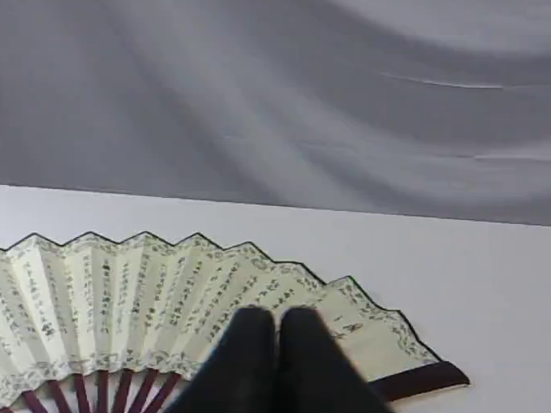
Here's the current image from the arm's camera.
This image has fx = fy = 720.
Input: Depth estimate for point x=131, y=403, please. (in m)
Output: That's 0.558 m.
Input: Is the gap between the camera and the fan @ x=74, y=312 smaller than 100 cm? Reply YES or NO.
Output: YES
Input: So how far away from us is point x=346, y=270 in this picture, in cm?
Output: It's 75.3 cm away.
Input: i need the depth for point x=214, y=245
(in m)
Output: About 0.761 m.
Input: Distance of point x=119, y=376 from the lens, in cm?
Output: The camera is 58.1 cm from point x=119, y=376.
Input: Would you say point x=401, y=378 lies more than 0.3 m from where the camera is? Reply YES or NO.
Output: YES
